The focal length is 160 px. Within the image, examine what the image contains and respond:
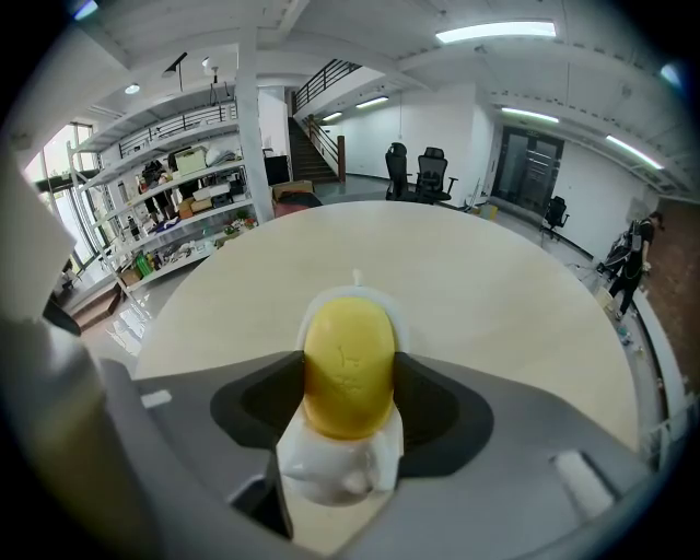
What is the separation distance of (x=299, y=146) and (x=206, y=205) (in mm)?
4217

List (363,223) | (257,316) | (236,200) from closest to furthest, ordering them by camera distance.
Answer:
(257,316)
(363,223)
(236,200)

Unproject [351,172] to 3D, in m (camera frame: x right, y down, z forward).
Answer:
(0.098, -3.767, 5.681)

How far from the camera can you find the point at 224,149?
1206 mm

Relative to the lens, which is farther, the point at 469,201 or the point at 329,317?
the point at 469,201

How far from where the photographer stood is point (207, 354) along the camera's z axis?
152mm

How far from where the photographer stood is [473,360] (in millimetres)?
148

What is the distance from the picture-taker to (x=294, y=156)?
407.0cm

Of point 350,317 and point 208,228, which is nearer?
point 350,317

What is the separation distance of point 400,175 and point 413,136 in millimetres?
2774

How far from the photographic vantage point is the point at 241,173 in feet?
5.766

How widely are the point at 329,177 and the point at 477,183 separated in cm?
387.8

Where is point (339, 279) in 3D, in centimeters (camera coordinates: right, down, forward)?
(-1.5, 1.1, 26.7)

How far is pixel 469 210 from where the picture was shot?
312.0 cm

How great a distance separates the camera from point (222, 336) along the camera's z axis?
17.5 centimetres

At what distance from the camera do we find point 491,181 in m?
3.532

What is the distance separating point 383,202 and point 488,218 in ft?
11.910
